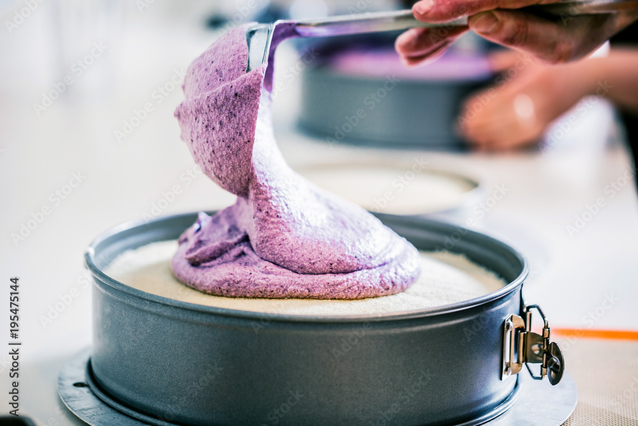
object width the metal clasp buckle	4 centimetres.
the metal clasp buckle at pixel 530,348–the cake pan rim at pixel 295,316 distance	16 centimetres.
lens-to-metal clasp buckle distance	57 centimetres.
longest side of the cake pan rim at pixel 295,316	23 centimetres.
